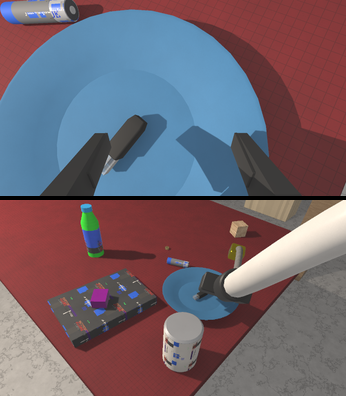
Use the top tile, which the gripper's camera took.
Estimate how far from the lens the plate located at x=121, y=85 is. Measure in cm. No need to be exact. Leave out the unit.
15
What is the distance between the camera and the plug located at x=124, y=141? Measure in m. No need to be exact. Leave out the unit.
0.13
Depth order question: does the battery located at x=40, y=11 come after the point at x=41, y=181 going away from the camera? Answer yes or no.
yes
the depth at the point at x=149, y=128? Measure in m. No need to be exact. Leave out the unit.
0.14
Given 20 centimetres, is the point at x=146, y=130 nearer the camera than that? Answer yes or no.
yes
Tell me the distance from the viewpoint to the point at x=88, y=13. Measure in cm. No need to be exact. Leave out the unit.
18
